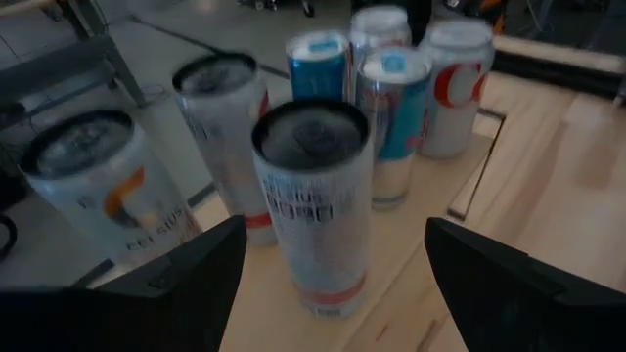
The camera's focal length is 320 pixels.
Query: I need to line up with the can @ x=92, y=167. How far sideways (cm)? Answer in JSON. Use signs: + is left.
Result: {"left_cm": 11.3}
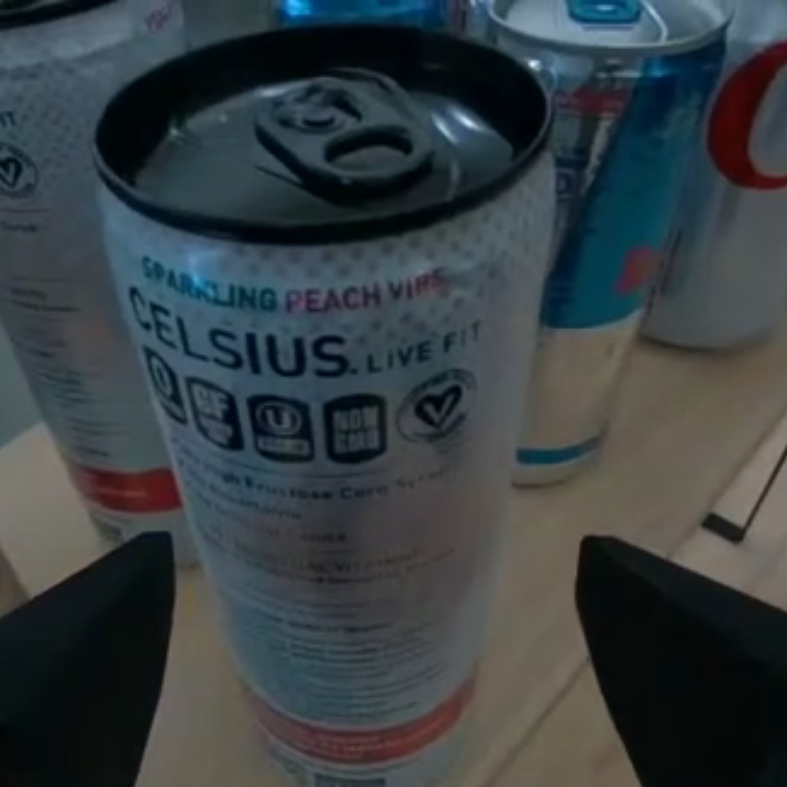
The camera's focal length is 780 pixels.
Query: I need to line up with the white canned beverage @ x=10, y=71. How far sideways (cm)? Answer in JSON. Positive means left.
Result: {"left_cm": 6.2}
